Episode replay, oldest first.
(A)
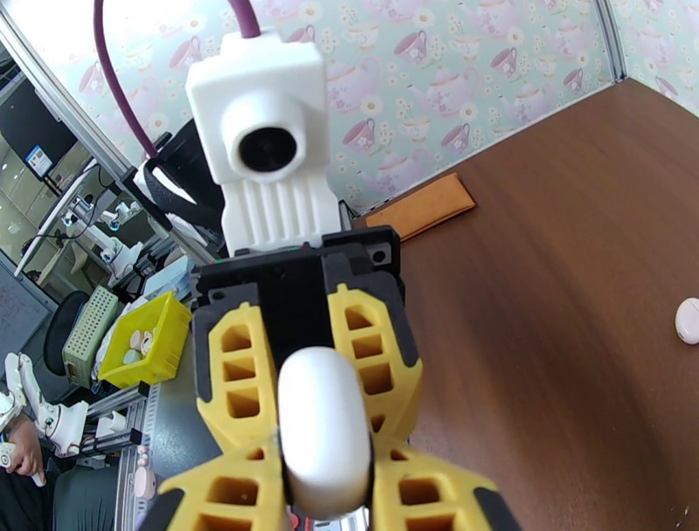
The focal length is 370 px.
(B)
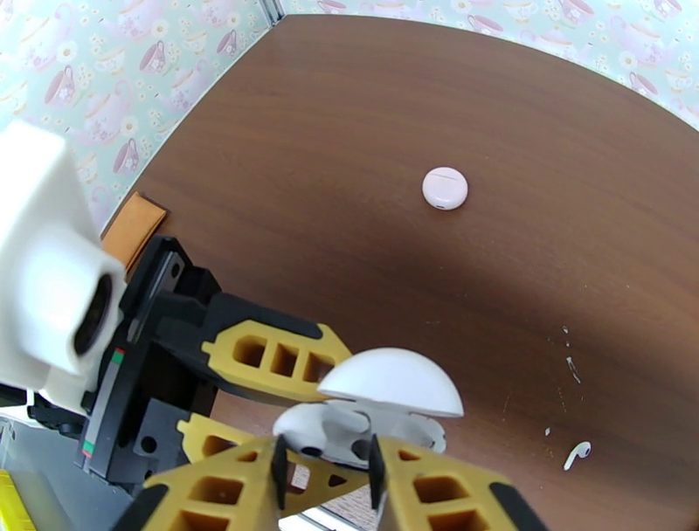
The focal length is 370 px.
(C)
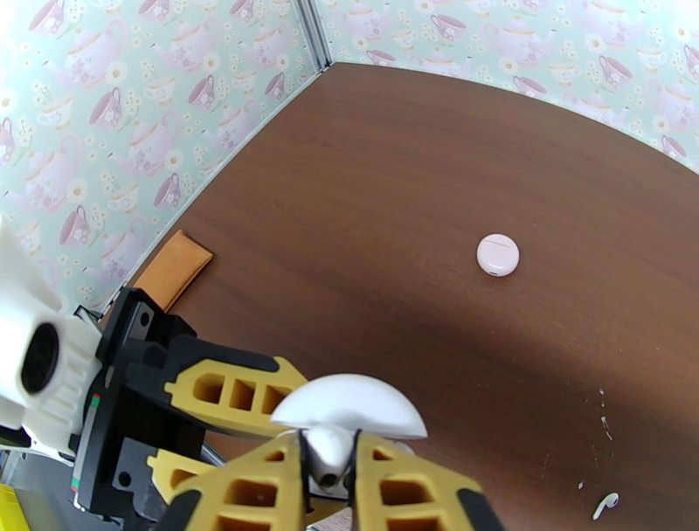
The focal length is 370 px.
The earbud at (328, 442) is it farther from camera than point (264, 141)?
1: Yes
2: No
2
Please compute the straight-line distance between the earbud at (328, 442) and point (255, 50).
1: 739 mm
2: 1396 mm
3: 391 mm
1
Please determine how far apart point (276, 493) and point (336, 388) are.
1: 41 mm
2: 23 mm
1
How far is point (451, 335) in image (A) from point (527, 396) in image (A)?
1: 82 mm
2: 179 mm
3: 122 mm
3
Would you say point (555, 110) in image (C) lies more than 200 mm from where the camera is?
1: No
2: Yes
2
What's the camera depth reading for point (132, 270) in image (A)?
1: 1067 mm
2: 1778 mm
1
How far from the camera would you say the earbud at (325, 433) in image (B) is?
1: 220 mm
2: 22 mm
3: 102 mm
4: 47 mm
3
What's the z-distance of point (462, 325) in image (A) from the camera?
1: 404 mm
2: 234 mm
1
